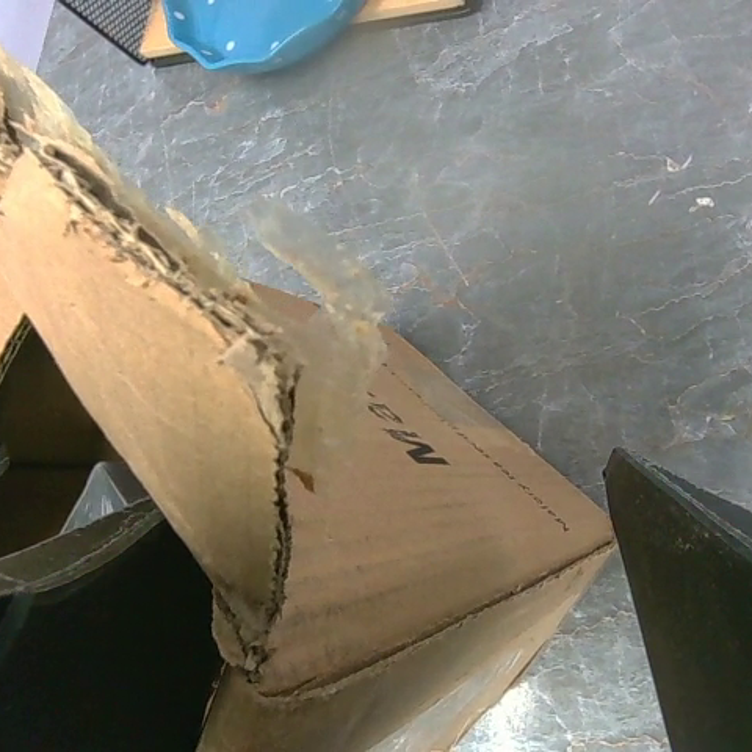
For alignment with the box @ (x=184, y=395), the direction of travel is left.
Moving straight along its axis, the tool tip reaches the level of the blue dotted plate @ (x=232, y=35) after 371 millimeters.
With respect to the gripper tips, the lateral displacement of the blue dotted plate is 139 millimeters left.
